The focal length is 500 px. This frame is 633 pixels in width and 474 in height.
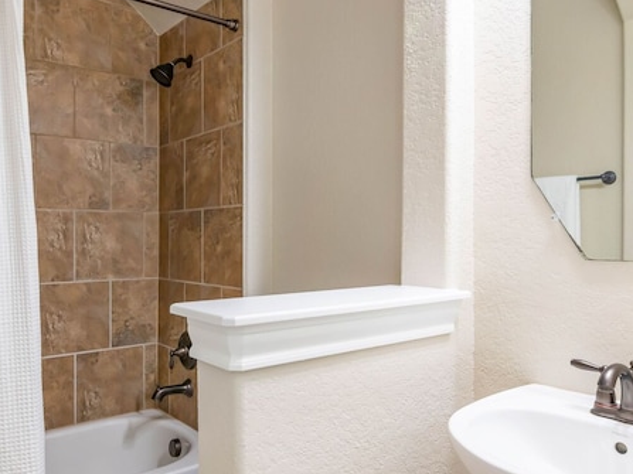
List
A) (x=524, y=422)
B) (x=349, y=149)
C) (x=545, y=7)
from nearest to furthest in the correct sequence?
(x=524, y=422) < (x=545, y=7) < (x=349, y=149)

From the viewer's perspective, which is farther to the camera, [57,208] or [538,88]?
[57,208]

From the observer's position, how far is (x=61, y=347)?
2.14m

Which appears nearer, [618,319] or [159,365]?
[618,319]

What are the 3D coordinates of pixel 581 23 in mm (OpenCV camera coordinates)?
(578, -467, 1141)

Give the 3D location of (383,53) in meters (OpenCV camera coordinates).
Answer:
(0.20, -0.55, 1.54)

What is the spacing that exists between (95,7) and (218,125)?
0.86 m

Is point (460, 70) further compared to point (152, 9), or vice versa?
point (152, 9)

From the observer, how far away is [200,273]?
2130 millimetres

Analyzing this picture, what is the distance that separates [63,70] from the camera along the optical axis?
2.16m

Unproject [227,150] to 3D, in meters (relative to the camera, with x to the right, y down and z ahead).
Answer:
(-0.36, -0.34, 1.99)

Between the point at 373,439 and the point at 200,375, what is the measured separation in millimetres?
398

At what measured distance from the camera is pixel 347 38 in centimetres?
166

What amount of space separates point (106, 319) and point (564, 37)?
206 centimetres

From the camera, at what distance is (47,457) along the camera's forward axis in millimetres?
1992

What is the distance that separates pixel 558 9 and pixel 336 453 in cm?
109

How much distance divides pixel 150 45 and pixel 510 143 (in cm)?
186

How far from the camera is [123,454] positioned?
2.19m

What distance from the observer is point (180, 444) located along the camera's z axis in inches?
82.1

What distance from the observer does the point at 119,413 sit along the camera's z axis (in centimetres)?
230

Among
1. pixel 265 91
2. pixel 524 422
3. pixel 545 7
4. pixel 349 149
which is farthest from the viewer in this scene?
pixel 265 91

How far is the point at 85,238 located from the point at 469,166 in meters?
1.71

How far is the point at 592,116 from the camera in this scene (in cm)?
112
